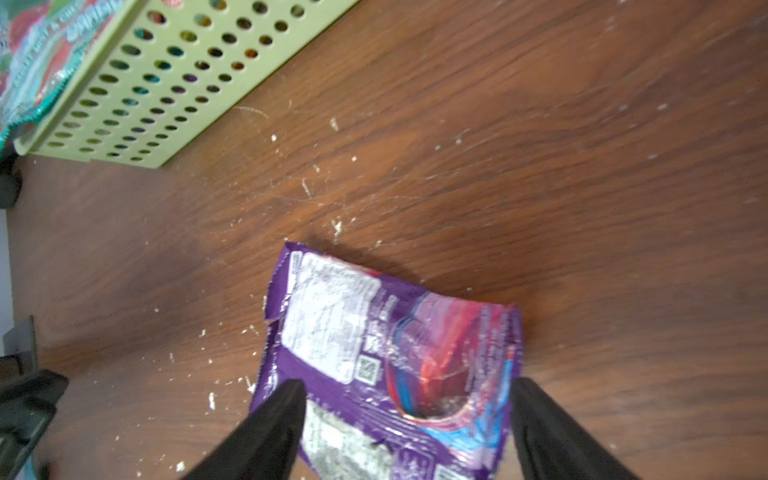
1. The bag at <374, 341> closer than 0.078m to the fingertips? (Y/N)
Y.
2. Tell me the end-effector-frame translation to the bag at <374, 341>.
0.010m left, 0.023m down, 0.046m forward.
